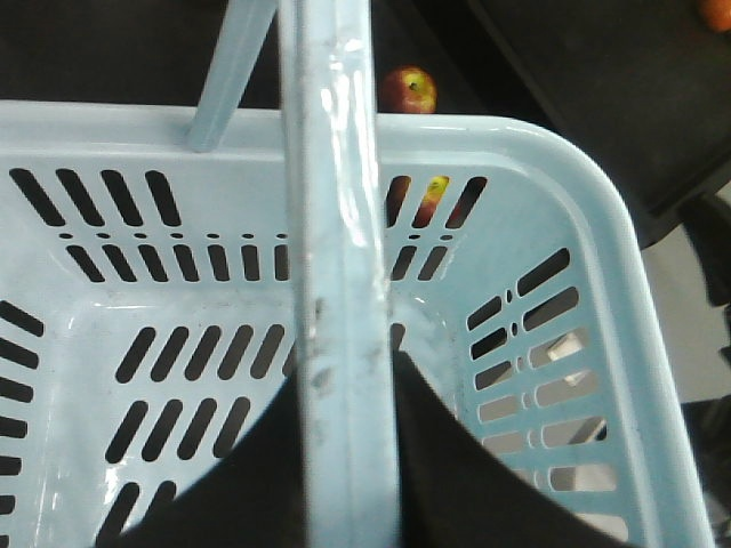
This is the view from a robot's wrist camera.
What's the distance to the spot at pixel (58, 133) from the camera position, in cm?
about 20.0 centimeters

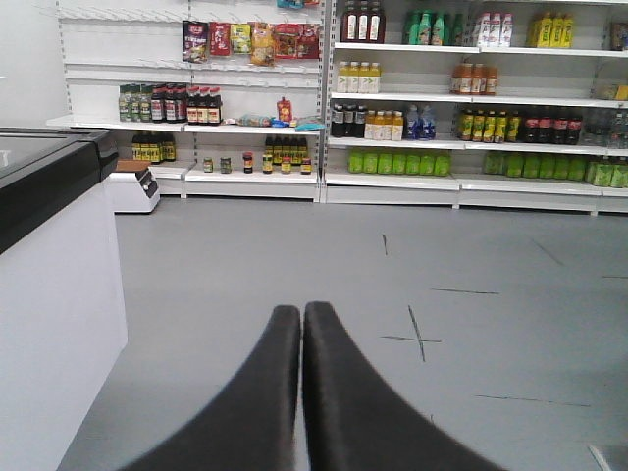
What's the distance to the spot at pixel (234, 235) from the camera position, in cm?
about 265.4 centimeters

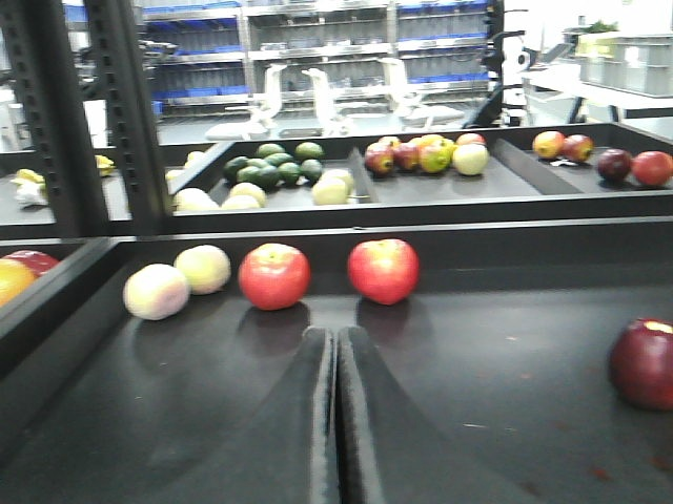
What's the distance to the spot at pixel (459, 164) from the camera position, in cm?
about 133.0 centimeters

